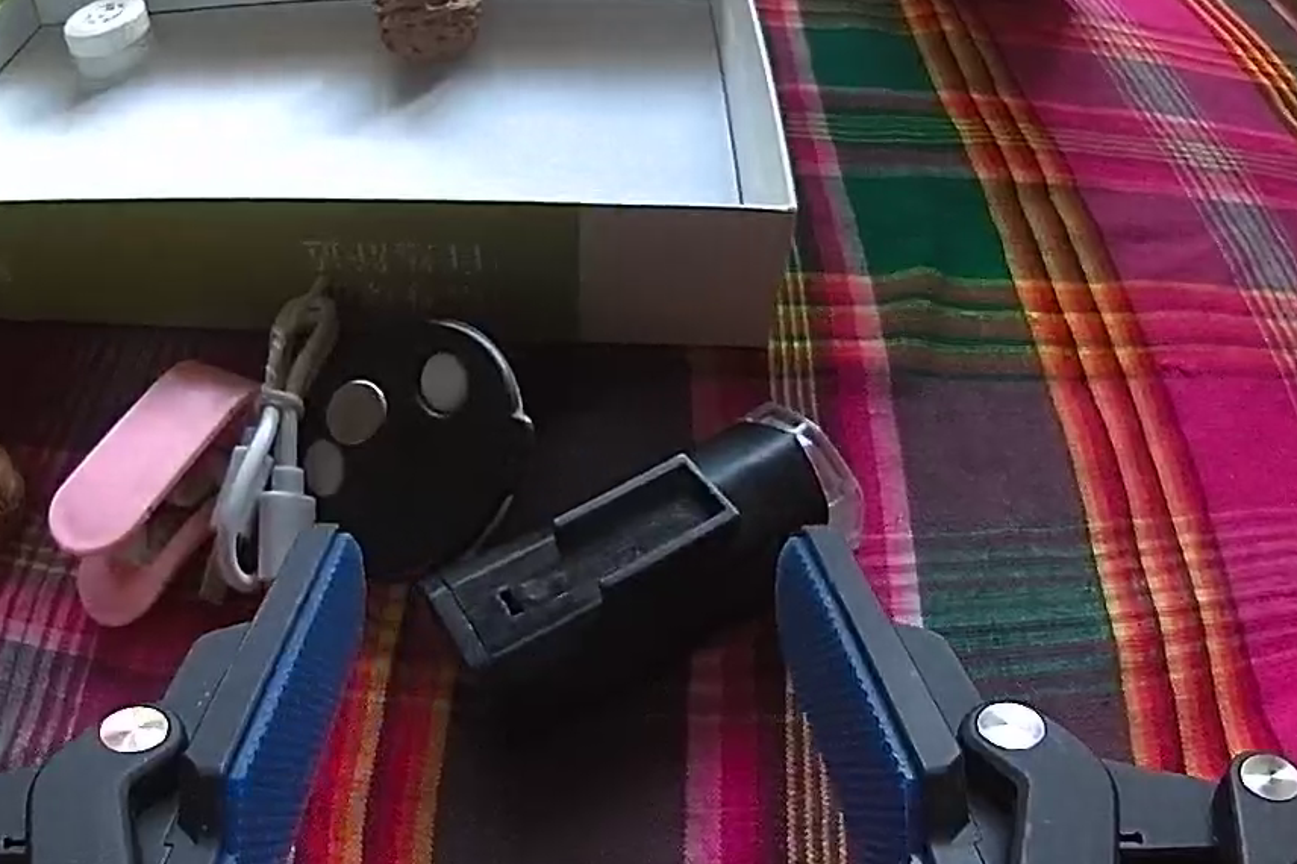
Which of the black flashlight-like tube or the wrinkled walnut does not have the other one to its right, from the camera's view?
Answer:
the black flashlight-like tube
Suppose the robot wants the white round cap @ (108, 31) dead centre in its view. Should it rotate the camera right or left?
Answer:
left
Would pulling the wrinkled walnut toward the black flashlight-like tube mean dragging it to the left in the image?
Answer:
no
